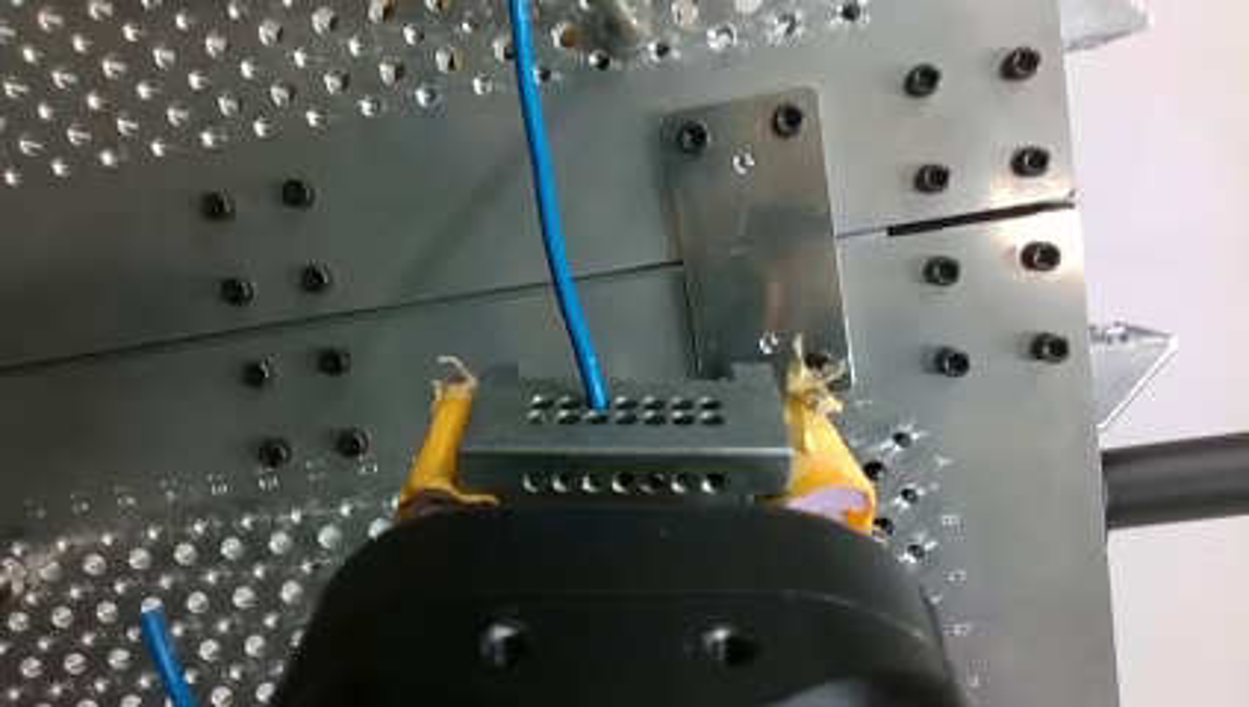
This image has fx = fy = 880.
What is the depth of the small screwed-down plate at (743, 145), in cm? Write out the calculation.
Real size ≈ 4.8 cm
Opposite edges: (686, 255), (832, 237)
Size in the image = sqrt((832 - 686)^2 + (255 - 237)^2) = 147 px
Distance from the camera = focal length * real size / size in the image = 880 * 4.8 / 147 = 28.7 cm
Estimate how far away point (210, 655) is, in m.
0.350
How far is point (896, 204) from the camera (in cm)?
28.7
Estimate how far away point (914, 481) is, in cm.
30.1
